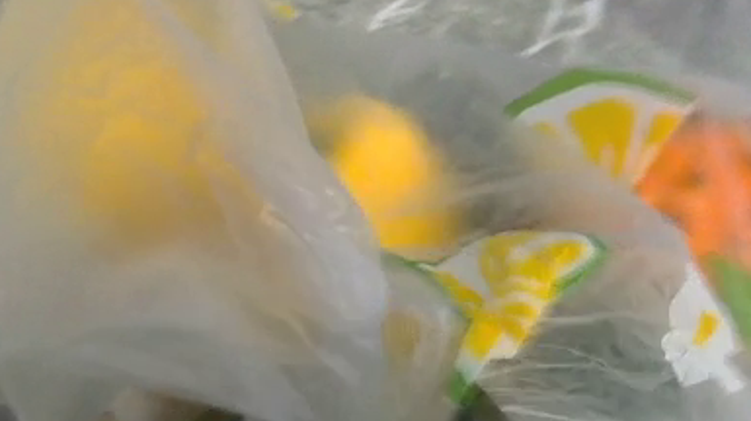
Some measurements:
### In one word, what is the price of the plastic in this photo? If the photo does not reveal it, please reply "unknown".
Unknown

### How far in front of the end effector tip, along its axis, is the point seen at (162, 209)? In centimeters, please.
2.4

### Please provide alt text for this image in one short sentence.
Translucent plastic with yellow, orange and green citrus-like designs, seen up close.

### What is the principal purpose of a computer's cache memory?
Faster access to frequently used data

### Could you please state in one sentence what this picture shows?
The picture shows a blurry close-up of crumpled translucent plastic, with yellow and orange shapes and green-edged patterns resembling fruit slices.

